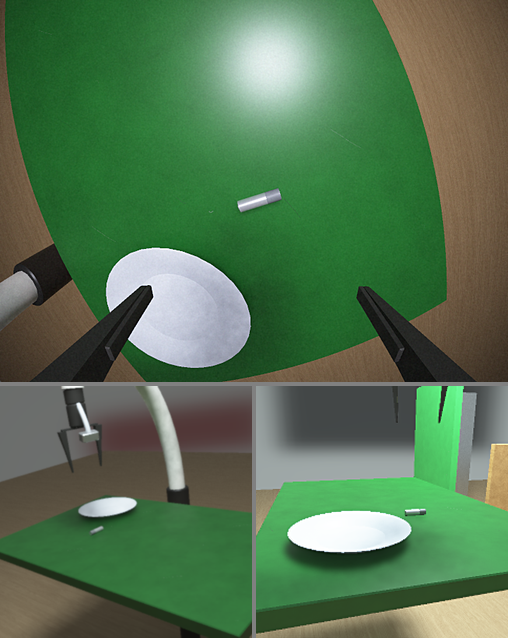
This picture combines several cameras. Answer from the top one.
Query: How far is the battery near <258, 200> from me, looking through this camera in inches?
Result: It's 11.4 in away.
Query: From where this photo was taken, how far away is the plate near <182, 307> in inches?
Result: The camera is 13.1 in from the plate near <182, 307>.
Query: How far does the camera sit from the spot at <166, 46> in inches?
Result: Approximately 10.7 in.
